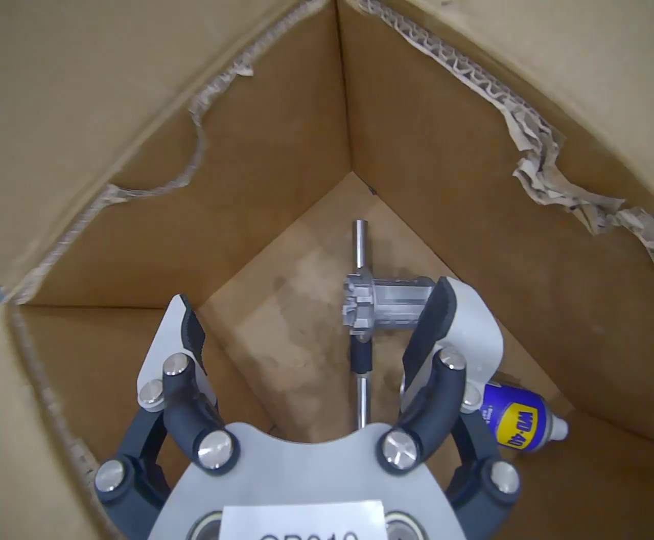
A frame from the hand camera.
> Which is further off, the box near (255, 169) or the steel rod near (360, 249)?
The steel rod is more distant.
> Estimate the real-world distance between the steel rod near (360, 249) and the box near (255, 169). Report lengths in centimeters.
11.1 centimeters
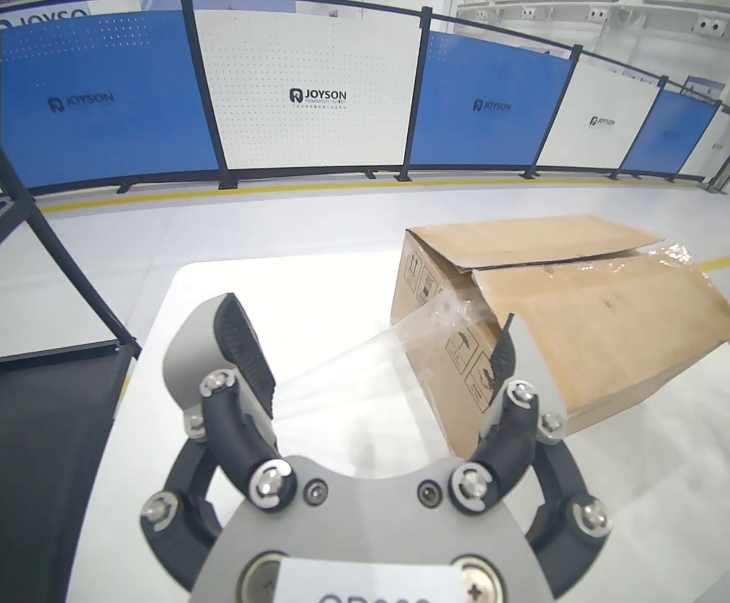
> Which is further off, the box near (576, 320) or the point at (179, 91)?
The point at (179, 91) is more distant.
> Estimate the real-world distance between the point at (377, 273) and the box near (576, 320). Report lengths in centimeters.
34.2 centimeters
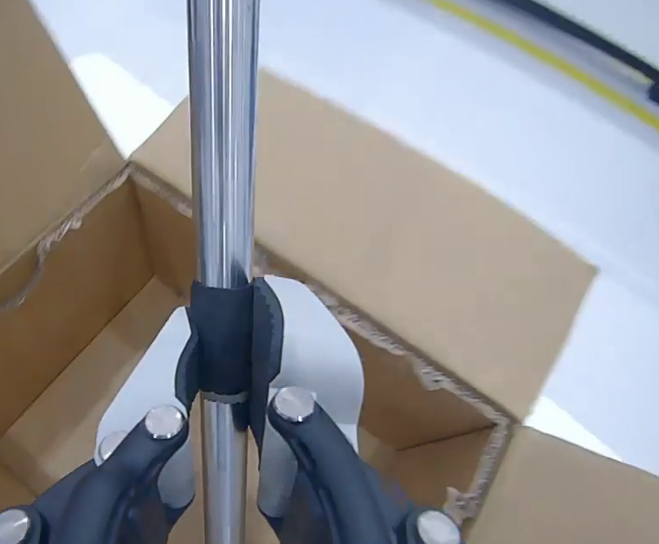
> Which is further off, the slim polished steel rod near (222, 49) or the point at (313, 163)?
The point at (313, 163) is more distant.
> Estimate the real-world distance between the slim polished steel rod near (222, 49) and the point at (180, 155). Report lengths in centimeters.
22.0 centimeters
